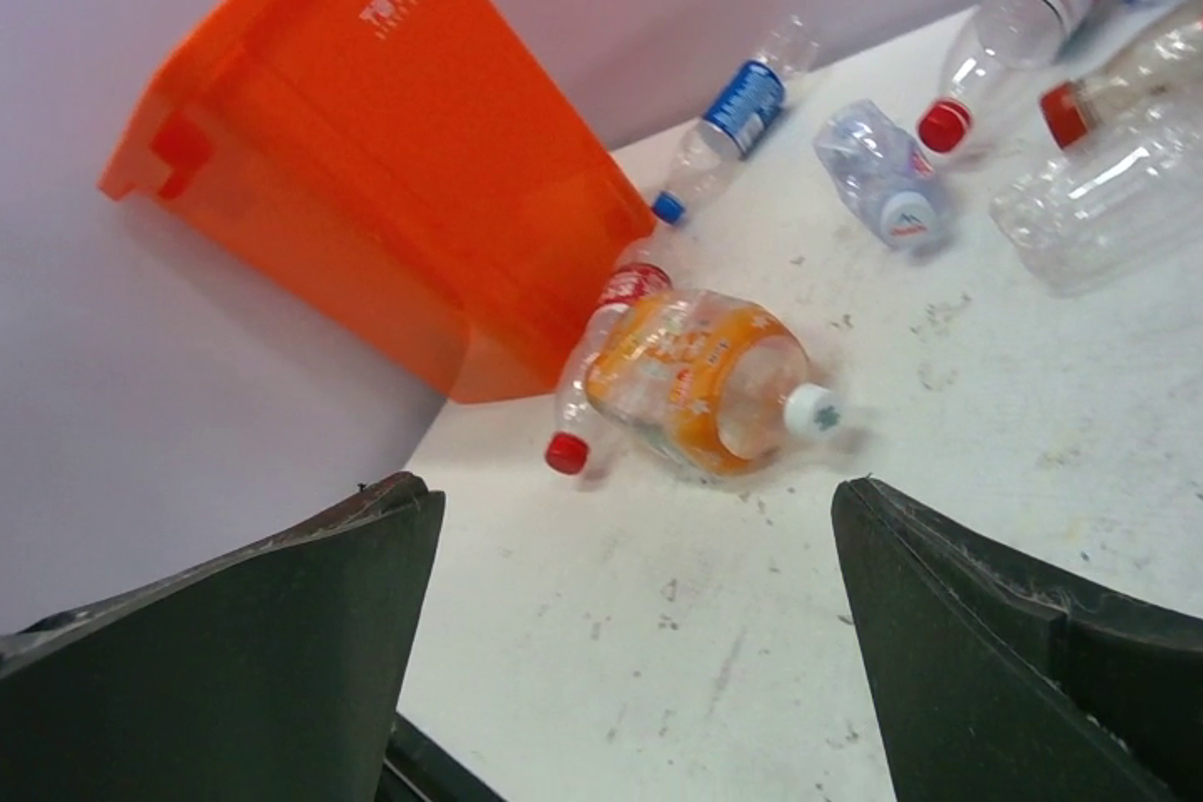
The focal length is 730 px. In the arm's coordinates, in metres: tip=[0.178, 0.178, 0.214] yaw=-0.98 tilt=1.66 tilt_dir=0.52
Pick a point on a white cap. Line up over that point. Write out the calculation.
White cap: pixel (812, 413)
Going straight down, the gripper lands at: (1010, 780)
Error right in the picture ≈ -0.026 m
Error up in the picture ≈ 0.180 m
Picture right, in the arm's axes = (cos(yaw), sin(yaw)) = (cos(-0.98), sin(-0.98)) = (0.557, -0.830)
Picture up, in the arm's axes = (-sin(yaw), cos(yaw)) = (0.830, 0.557)
Move = error right × picture right + error up × picture up = -0.026 × (0.557, -0.830) + 0.180 × (0.830, 0.557) = (0.135, 0.122) m
New position = tip + move = (0.178, 0.178) + (0.135, 0.122) = (0.313, 0.300) m
Length of the move = √(0.135² + 0.122²) = 0.182 m
Lined up already (within 0.02 m)? 0.182 ≥ 0.02, so no
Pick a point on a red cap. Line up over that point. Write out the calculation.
Red cap: pixel (946, 124)
Going straight down, the gripper lands at: (1010, 780)
Error right in the picture ≈ 0.108 m (as if seen from straight overhead; perspective puts the point's pixel left of the landing spot)
Error up in the picture ≈ 0.373 m
Picture right, in the arm's axes = (cos(yaw), sin(yaw)) = (cos(-0.98), sin(-0.98)) = (0.557, -0.830)
Picture up, in the arm's axes = (-sin(yaw), cos(yaw)) = (0.830, 0.557)
Move = error right × picture right + error up × picture up = 0.108 × (0.557, -0.830) + 0.373 × (0.830, 0.557) = (0.370, 0.118) m
New position = tip + move = (0.178, 0.178) + (0.370, 0.118) = (0.548, 0.296) m
Length of the move = √(0.370² + 0.118²) = 0.388 m
Lined up already (within 0.02 m)? 0.388 ≥ 0.02, so no
